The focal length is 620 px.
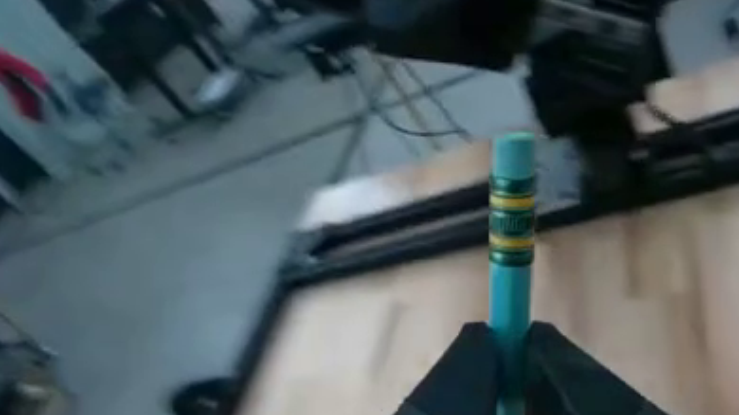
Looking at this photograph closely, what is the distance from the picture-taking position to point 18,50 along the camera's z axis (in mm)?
4656

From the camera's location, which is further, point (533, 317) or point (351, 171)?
point (351, 171)

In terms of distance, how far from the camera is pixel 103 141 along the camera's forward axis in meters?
5.041

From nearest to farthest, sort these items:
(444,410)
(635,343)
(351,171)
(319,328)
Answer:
(444,410) → (635,343) → (319,328) → (351,171)

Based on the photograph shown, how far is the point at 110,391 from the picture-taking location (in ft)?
8.171

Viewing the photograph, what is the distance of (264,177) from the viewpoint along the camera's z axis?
326.0cm

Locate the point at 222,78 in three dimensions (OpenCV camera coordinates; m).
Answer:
(-1.011, -0.900, 4.540)

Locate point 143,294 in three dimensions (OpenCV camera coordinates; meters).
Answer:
(-1.040, 0.411, 2.989)

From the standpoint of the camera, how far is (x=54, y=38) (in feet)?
15.380

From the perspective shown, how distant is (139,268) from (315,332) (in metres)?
2.860

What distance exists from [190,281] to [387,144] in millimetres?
1064

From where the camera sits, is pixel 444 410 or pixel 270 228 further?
pixel 270 228

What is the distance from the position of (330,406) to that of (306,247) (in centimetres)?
22.2

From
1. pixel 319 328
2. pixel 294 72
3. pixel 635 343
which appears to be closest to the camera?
pixel 635 343

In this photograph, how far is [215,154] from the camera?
3.948m

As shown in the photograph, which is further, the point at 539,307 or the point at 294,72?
the point at 294,72

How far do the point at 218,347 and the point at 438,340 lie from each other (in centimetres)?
192.1

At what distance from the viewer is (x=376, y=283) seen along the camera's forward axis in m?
0.619

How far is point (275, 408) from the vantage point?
0.565 m

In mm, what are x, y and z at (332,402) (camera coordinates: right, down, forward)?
(-31, 169, 531)

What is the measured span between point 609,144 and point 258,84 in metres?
4.307

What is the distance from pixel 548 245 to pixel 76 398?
8.388 feet

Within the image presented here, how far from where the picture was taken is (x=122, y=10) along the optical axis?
4448mm
